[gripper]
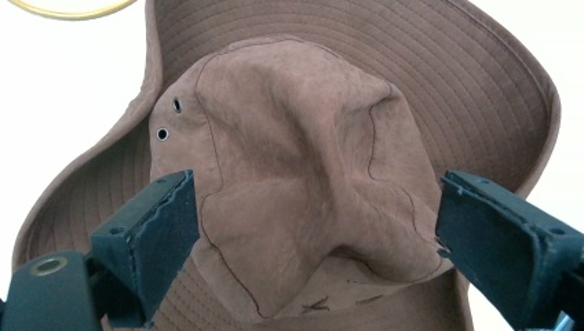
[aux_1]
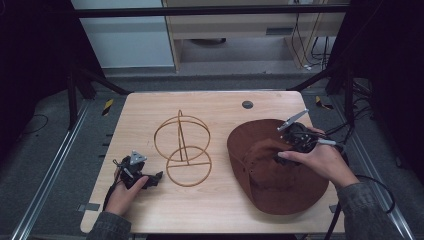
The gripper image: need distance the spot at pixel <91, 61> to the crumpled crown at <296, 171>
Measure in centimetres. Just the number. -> 22.3
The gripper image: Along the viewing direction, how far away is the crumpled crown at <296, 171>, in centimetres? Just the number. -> 13.4
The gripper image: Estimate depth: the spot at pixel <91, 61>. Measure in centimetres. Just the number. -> 24.8
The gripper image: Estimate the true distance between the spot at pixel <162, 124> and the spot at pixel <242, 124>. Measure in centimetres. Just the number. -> 5.8
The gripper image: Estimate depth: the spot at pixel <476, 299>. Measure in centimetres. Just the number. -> 23.7
